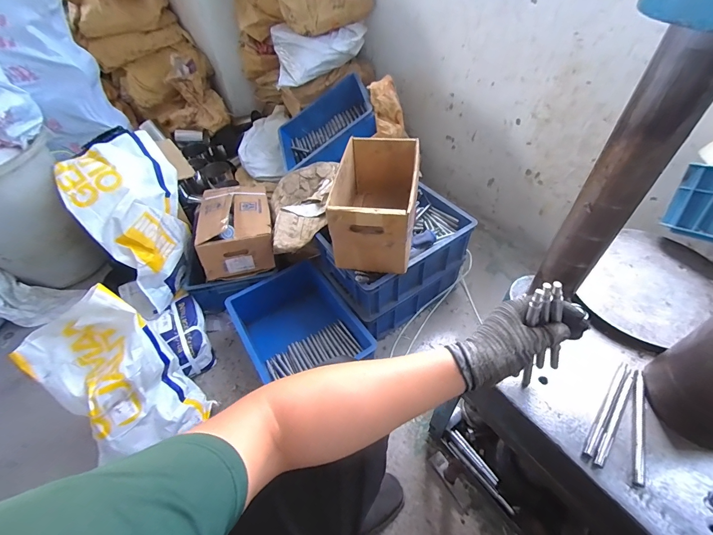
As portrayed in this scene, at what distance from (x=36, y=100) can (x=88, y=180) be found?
42.3 cm

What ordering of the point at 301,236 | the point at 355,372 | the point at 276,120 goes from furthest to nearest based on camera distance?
the point at 276,120 > the point at 301,236 > the point at 355,372

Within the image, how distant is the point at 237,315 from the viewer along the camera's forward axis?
1.014 metres

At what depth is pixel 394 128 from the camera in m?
1.214

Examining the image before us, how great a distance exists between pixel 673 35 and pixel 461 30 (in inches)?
37.24

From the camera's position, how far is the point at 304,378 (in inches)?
15.83

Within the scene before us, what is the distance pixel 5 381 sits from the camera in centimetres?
104.7

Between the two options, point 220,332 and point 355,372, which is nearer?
point 355,372

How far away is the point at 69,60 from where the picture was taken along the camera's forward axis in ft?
3.620

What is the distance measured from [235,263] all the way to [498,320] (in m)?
0.824

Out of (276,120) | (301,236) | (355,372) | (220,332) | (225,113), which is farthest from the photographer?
(225,113)

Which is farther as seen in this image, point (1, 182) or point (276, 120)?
point (276, 120)

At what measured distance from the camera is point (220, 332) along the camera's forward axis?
111.7cm

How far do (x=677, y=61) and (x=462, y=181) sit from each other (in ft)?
3.657

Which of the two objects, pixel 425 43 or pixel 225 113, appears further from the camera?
pixel 225 113

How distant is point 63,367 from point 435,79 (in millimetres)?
1412

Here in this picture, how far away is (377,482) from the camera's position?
48.2 centimetres

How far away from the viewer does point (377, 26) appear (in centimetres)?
134.6

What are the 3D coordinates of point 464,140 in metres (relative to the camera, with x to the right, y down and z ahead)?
(0.407, -0.476, 1.281)

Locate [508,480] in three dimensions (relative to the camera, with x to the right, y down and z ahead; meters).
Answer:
(0.328, 0.461, 0.737)

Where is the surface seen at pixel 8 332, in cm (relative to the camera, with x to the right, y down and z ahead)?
(-115.8, 21.5, 113.4)

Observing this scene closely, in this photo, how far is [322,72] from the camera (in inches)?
51.44

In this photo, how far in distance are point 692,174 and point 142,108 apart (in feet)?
6.713
